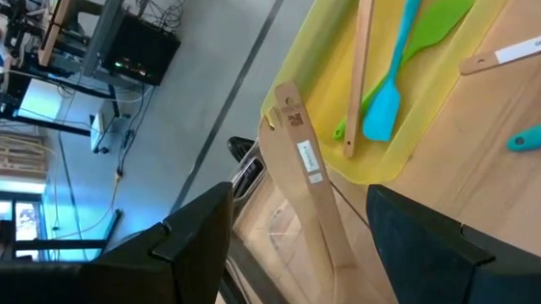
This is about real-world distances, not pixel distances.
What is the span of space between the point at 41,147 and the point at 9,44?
3116 millimetres

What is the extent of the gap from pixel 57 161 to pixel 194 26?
3.579m

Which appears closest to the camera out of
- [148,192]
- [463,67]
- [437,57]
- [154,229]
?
[154,229]

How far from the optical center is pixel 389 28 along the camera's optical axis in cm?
38.6

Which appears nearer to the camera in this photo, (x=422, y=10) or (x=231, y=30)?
(x=422, y=10)

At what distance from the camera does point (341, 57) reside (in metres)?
0.428

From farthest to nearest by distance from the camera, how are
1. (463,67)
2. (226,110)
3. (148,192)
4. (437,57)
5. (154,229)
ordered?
(148,192) > (226,110) > (437,57) > (463,67) > (154,229)

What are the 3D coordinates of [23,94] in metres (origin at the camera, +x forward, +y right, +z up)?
(2.690, -2.167, 0.508)

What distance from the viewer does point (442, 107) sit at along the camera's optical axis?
1.077 ft

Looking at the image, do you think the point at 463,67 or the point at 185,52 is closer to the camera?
the point at 463,67

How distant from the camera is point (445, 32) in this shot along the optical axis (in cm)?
33.6

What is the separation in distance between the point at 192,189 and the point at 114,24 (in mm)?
1489

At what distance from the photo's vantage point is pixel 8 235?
7.340 feet

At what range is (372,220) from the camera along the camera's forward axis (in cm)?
10.1

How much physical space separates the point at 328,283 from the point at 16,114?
3582mm

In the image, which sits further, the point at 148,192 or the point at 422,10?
the point at 148,192

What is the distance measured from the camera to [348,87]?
0.412 meters

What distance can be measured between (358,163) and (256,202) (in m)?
0.180

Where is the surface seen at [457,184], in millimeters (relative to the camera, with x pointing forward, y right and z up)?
(306, 184, -32)

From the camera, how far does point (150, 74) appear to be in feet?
9.133

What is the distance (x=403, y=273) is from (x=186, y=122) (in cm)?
249.0

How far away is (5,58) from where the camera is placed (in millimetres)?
2719

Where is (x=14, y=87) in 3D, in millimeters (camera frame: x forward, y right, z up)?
(2610, -2178, 551)
